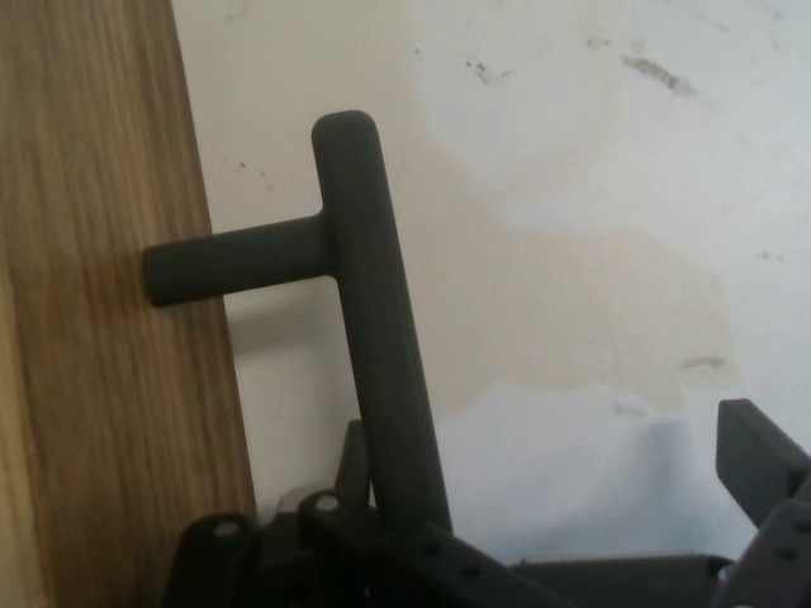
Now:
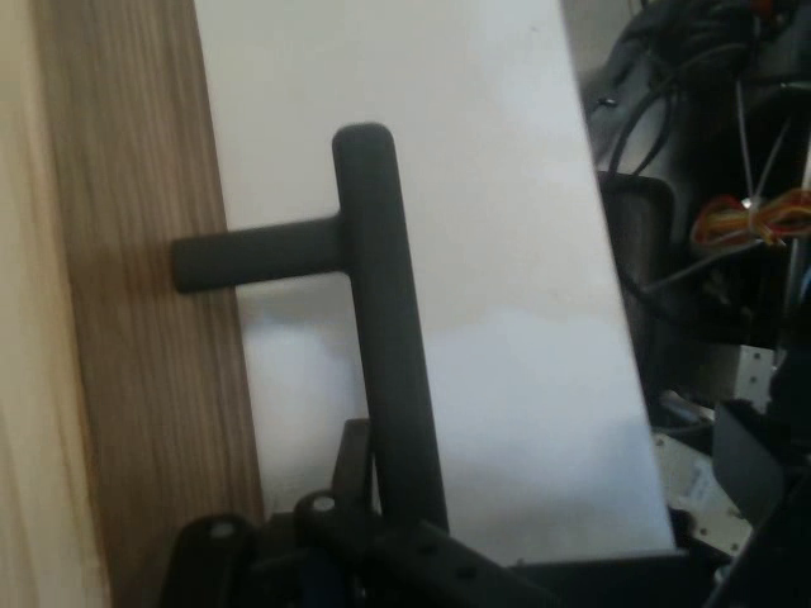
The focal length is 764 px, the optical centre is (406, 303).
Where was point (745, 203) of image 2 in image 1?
out of view
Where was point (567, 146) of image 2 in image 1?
out of view
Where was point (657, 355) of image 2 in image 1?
out of view
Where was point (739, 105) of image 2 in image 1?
out of view
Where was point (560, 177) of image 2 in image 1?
out of view
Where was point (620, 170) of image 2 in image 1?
out of view
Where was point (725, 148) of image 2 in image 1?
out of view
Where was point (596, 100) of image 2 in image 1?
out of view
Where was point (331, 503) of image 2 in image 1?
on the gripper
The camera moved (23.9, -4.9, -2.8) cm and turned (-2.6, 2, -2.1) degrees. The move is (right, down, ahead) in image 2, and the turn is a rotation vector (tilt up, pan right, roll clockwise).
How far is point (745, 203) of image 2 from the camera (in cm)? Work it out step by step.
In image 1: out of view, so can't triangulate
Depth by eye ~ 53.7 cm
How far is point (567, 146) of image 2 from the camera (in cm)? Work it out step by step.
In image 1: out of view, so can't triangulate
Depth by eye ~ 24.9 cm
